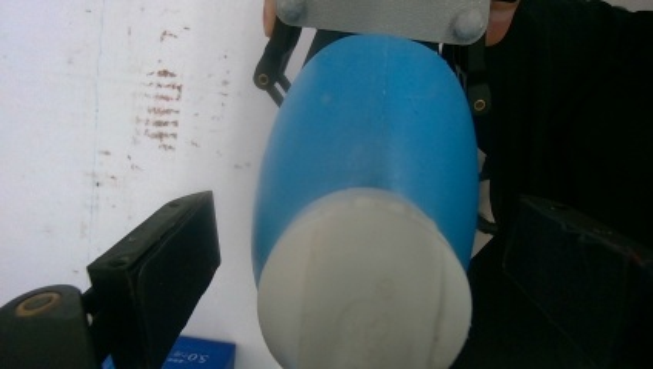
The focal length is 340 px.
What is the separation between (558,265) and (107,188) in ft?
1.18

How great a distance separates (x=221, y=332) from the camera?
34.1 cm

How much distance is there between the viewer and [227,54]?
0.30 metres

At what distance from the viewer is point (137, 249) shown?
0.07m

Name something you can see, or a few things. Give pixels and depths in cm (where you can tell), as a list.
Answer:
- bottle [370, 129]
- white cap [362, 294]: 6.1 cm

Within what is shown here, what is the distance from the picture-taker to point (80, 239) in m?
0.33

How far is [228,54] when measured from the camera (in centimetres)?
29.9

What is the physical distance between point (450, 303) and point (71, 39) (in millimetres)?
380

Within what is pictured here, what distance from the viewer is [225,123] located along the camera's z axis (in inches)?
12.14

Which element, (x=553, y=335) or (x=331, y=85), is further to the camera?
(x=553, y=335)

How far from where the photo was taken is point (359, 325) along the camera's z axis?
0.206ft

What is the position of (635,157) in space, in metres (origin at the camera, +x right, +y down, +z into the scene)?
(0.302, -0.027, 0.325)

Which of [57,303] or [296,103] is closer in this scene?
[57,303]

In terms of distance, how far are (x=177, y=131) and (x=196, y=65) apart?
0.06 metres

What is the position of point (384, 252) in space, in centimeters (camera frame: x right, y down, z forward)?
(1.0, 1.2, 6.0)

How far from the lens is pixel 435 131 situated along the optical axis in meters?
0.08

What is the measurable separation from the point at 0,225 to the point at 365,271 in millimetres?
425

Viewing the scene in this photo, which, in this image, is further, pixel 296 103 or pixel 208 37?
pixel 208 37
